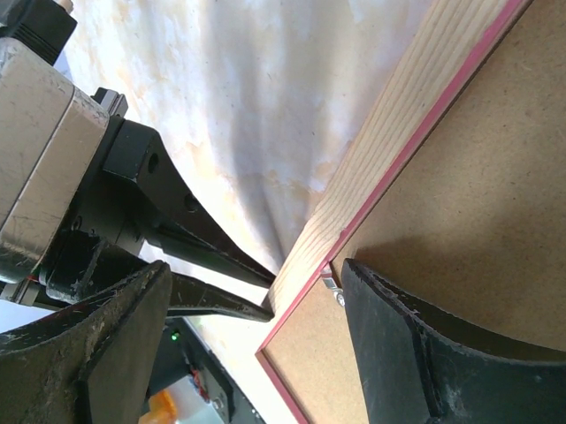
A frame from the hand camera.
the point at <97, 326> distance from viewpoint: 8.3 centimeters.
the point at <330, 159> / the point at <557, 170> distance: 8.2 centimeters.
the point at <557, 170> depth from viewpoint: 8.5 centimeters.
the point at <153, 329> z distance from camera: 12.6 centimeters.
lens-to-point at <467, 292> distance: 11.3 centimeters.
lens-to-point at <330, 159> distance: 15.5 centimeters.
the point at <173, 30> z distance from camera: 21.8 centimeters.
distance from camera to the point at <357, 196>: 12.7 centimeters.
